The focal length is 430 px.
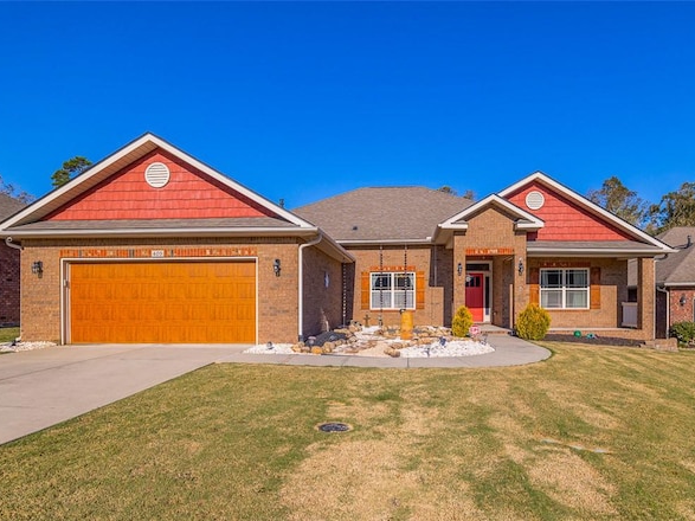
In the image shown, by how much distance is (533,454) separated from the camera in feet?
14.8

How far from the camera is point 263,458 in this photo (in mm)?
4226

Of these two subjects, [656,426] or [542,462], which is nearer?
[542,462]

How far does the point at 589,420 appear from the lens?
5707 millimetres

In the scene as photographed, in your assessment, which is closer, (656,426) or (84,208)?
(656,426)

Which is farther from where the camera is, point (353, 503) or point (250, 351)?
point (250, 351)

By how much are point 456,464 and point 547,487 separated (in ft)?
2.64

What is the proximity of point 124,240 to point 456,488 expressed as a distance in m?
11.2

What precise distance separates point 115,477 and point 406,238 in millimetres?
15145

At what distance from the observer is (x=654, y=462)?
436 centimetres

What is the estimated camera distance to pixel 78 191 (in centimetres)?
1259

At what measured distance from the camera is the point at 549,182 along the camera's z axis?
56.8 ft

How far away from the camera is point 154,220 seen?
40.5ft

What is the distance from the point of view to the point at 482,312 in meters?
18.4

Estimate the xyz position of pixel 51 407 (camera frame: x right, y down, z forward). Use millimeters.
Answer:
(-4023, 2004, 5844)

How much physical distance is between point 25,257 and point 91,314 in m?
2.48

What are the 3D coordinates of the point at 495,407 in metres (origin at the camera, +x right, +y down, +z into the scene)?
(2.10, 2.09, 6.15)

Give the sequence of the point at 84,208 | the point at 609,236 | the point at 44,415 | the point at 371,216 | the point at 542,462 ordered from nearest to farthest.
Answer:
1. the point at 542,462
2. the point at 44,415
3. the point at 84,208
4. the point at 609,236
5. the point at 371,216

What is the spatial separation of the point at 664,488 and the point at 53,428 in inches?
248

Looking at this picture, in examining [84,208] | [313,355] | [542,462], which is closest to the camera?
[542,462]

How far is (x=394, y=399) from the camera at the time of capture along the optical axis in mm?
6527

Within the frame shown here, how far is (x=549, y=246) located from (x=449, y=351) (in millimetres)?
8204

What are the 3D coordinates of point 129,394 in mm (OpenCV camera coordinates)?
(-3319, 2047, 6561)
